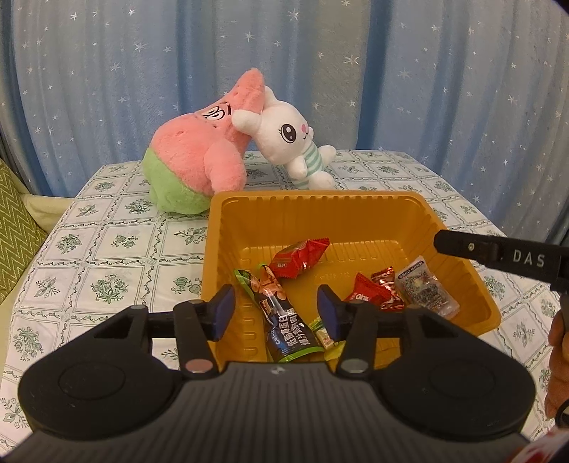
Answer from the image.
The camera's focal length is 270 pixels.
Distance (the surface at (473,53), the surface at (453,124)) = 24 cm
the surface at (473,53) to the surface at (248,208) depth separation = 18 cm
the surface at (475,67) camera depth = 50 cm
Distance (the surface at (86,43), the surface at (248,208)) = 77 cm
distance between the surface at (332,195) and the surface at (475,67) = 69 cm
